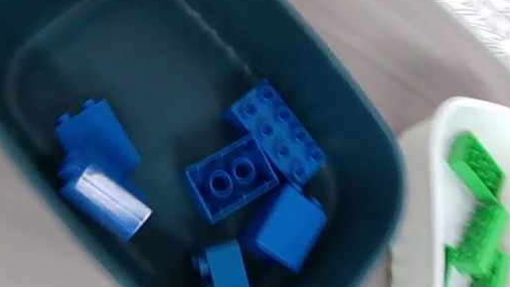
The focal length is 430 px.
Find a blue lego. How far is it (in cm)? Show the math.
Pixel: (260, 114)
Endpoints: (242, 96), (312, 175)
Apparent size = sqrt((312 - 242)**2 + (175 - 96)**2) = 106 px
Physical size ~ 6.4 cm
Distance = focal length * physical size / apparent size = 430 * 6.4 / 106 = 26.0 cm
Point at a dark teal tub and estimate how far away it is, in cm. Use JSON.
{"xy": [142, 13], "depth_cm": 25.9}
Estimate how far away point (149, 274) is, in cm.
24.4
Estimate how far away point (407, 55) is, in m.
0.327
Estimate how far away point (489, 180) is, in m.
0.303
